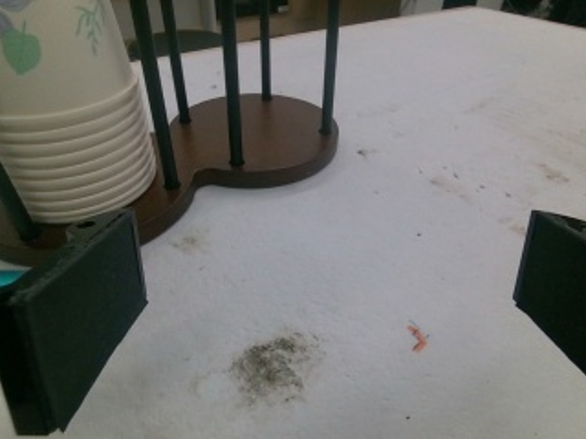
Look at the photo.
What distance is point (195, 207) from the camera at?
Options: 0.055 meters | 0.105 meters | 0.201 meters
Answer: 0.201 meters
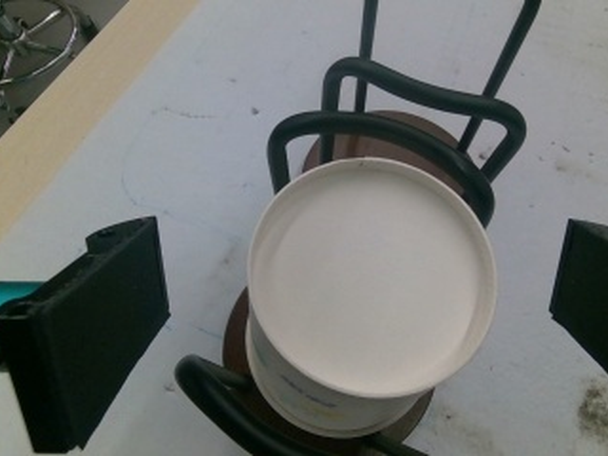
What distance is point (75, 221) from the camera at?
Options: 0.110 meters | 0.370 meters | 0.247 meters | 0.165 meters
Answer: 0.247 meters
